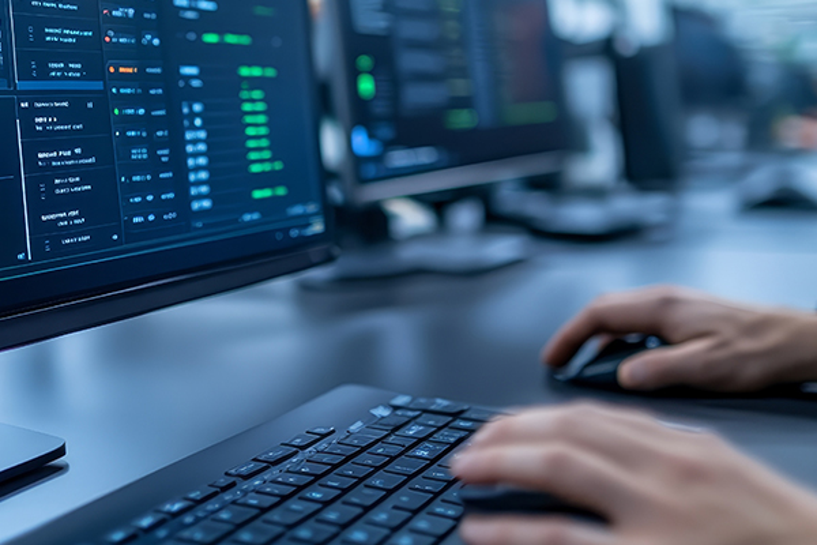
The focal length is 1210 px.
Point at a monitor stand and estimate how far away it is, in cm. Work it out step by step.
Location: (426, 254)
Endpoints: (301, 278), (527, 240)
Span in pixels = sqrt((527 - 301)^2 + (278 - 240)^2) = 229 px
Physical span ≈ 22.0 cm
Depth = focal length * physical span / span in pixels = 1210 * 22.0 / 229 = 116.2 cm
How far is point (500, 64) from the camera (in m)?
1.309
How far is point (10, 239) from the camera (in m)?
0.611
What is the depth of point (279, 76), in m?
0.811
